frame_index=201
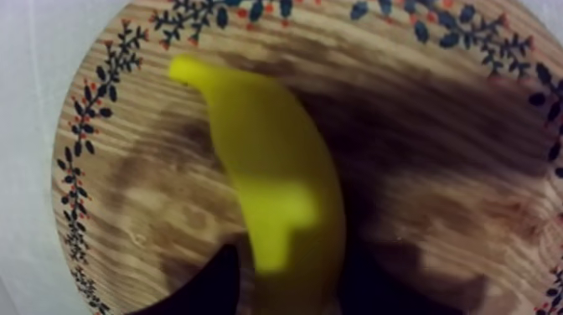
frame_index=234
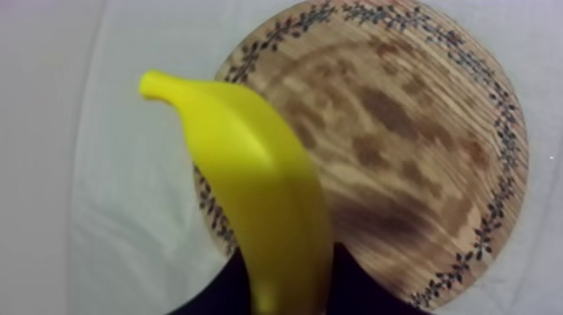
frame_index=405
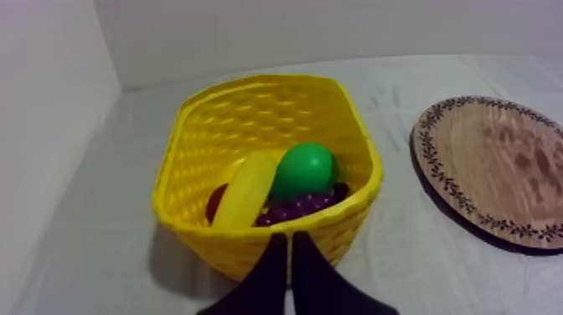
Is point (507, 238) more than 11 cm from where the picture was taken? Yes.
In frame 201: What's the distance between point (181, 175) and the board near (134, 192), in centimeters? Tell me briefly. From point (181, 175) to the board near (134, 192) it is 3.8 cm.
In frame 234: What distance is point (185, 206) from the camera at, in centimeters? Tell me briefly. Looking through the camera, point (185, 206) is about 36.6 cm away.
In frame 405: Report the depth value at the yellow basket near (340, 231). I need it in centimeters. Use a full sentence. Seen from the camera, the yellow basket near (340, 231) lies at a depth of 23.5 cm.
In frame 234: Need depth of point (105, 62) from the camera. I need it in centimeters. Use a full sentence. The distance between the camera and point (105, 62) comes out to 37.5 cm.
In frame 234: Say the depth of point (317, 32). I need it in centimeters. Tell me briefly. From the lens, point (317, 32) is about 29.3 cm away.
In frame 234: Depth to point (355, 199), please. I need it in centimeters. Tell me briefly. The range from the camera to point (355, 199) is 29.9 cm.
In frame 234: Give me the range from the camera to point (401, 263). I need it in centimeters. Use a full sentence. From where the picture was taken, point (401, 263) is about 28.8 cm away.
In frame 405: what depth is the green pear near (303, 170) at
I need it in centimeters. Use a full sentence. The range from the camera to the green pear near (303, 170) is 32.2 cm.
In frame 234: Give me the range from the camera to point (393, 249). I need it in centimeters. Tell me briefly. Along the camera's viewing axis, point (393, 249) is 29.0 cm out.
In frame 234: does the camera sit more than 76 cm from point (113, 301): No.
